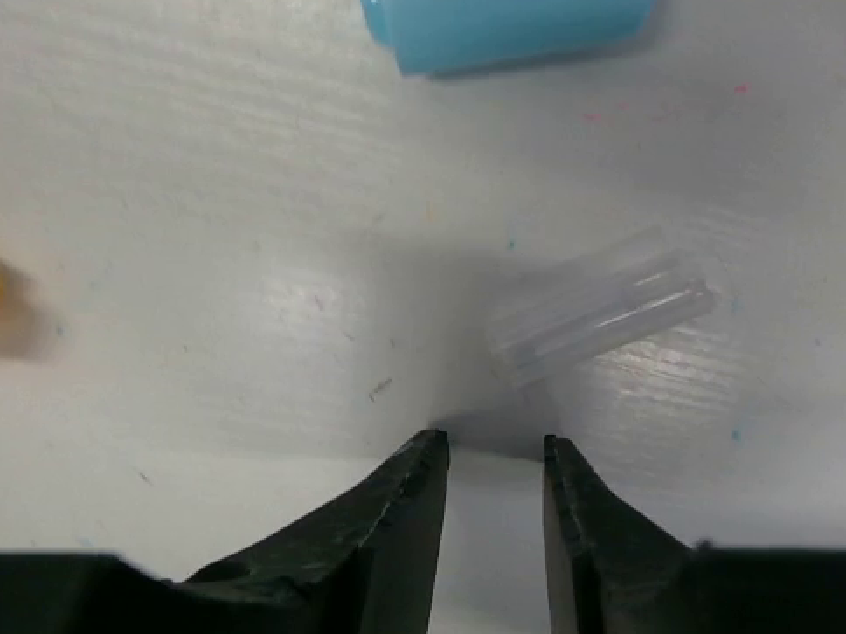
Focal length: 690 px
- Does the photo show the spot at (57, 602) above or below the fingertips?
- The spot at (57, 602) appears below the fingertips in the photo.
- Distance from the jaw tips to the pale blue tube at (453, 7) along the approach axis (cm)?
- Estimated 2.0 cm.
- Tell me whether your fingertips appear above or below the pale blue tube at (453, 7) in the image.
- The fingertips appear below the pale blue tube at (453, 7) in the image.
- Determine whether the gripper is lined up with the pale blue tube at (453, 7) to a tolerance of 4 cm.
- no
